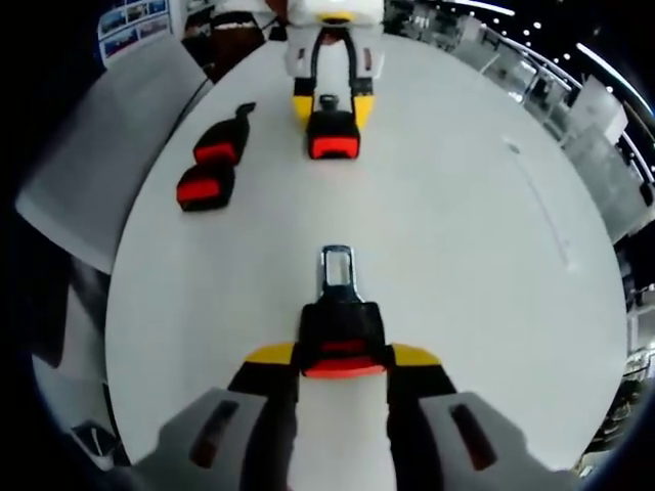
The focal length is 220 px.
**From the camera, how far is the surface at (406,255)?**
Maybe 16.5 cm.

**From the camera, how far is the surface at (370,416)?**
Maybe 11.3 cm.

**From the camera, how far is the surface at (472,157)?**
Maybe 23.7 cm.

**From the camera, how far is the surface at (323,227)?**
Maybe 17.1 cm.

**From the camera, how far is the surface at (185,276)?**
Maybe 14.4 cm.

